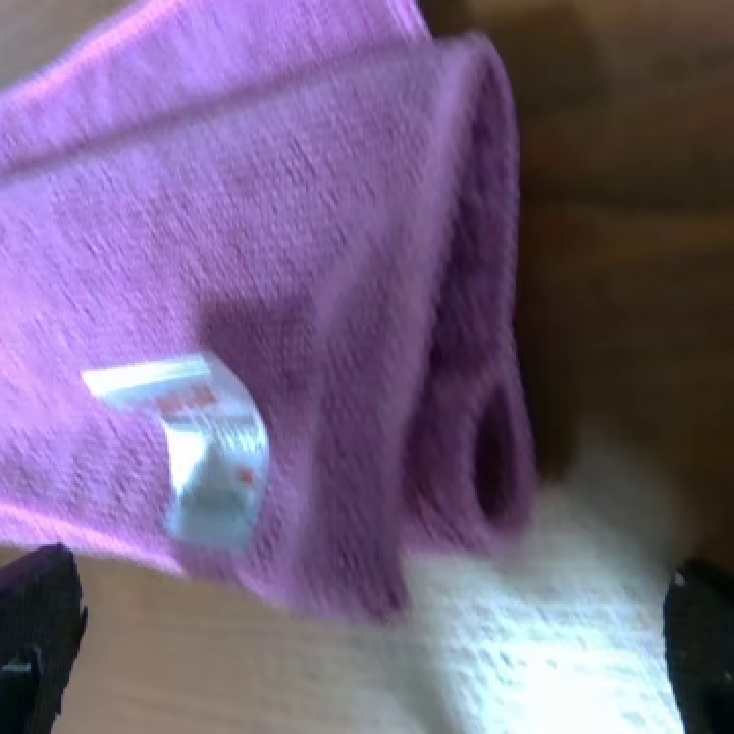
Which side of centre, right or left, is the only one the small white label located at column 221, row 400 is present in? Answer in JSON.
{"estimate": "left"}
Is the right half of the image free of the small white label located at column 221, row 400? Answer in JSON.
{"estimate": "yes"}
